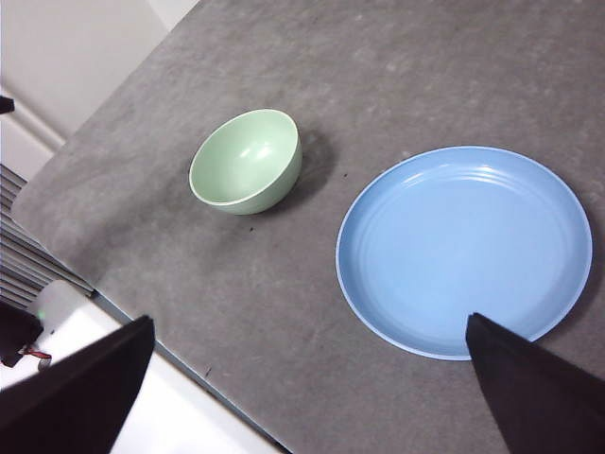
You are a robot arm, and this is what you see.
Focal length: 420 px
**Fingertips: closer than 81 cm to the green bowl at (x=244, y=169)? (yes/no)**
Yes

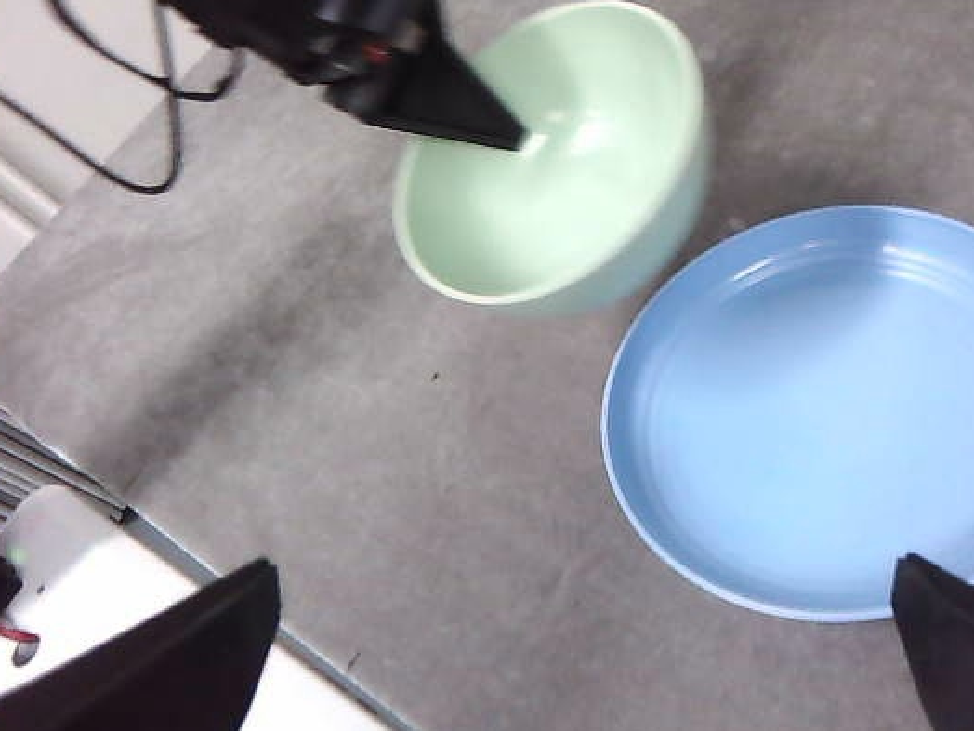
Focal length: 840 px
**Fingertips: closer than 20 cm to the green bowl at (x=560, y=225)? (yes/no)**
No

